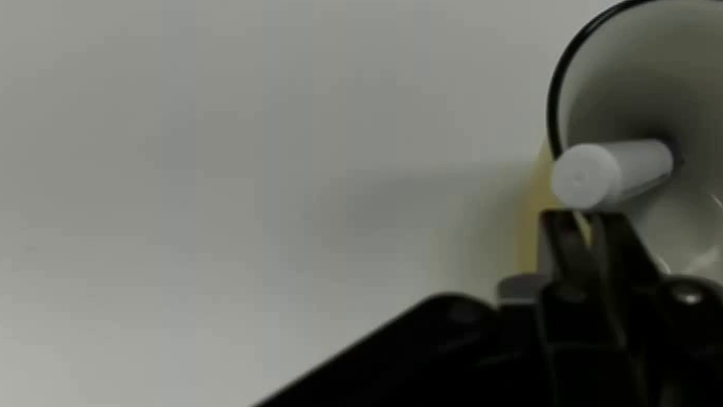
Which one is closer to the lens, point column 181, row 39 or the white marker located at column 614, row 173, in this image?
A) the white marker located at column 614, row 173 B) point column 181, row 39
A
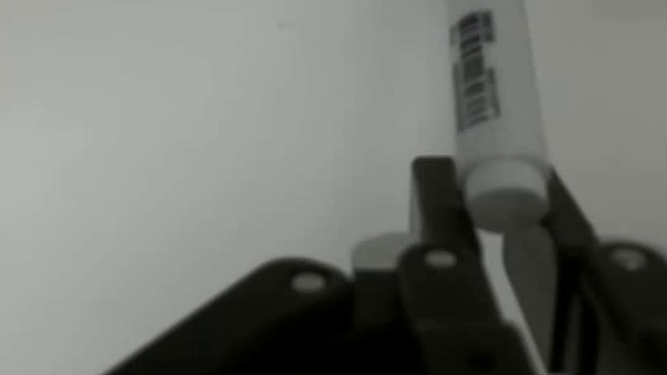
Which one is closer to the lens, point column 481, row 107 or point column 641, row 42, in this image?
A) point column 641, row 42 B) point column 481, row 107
B
